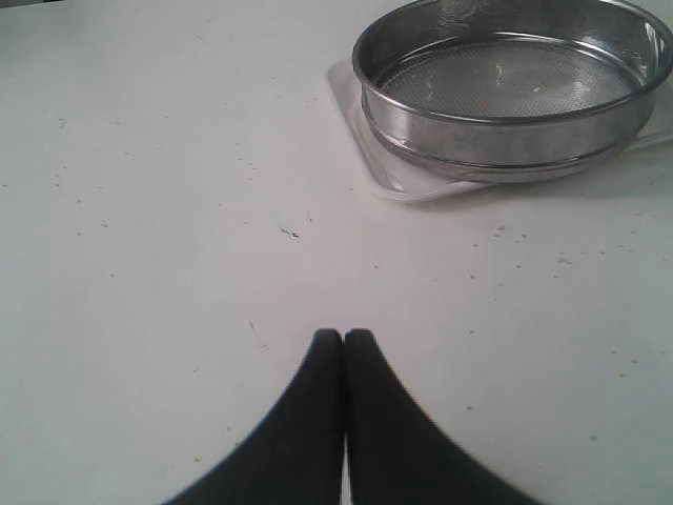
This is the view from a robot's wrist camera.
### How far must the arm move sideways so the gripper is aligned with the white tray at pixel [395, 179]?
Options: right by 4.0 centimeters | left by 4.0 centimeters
right by 4.0 centimeters

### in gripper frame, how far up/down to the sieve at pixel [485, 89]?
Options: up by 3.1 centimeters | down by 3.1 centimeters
up by 3.1 centimeters

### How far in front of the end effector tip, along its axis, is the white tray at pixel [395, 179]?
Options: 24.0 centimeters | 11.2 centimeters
24.0 centimeters

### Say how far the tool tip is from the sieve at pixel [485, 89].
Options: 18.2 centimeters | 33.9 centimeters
33.9 centimeters

